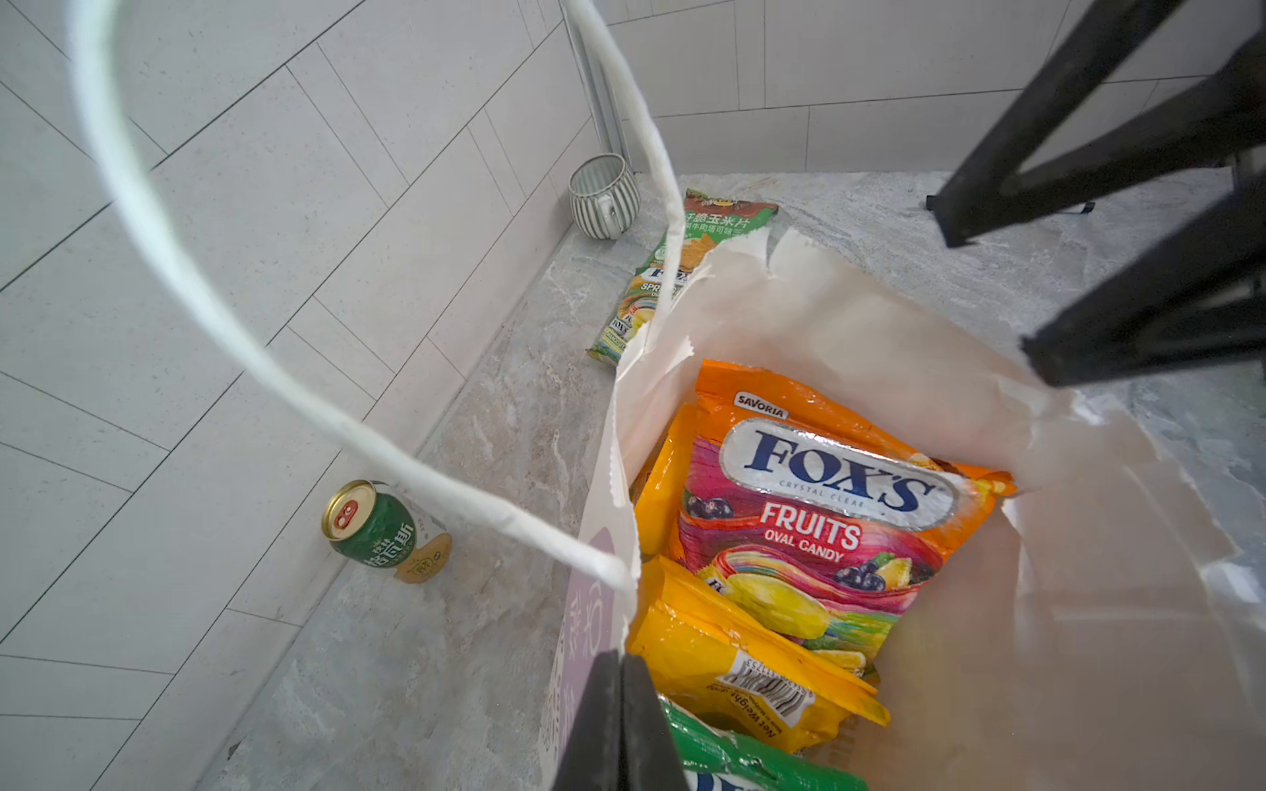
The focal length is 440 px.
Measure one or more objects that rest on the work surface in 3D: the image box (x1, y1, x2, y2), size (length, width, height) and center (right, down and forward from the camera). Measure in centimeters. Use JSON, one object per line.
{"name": "green can", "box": [321, 480, 452, 583], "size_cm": [5.9, 5.8, 11.6], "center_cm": [-22.4, 13.1, 41.4]}

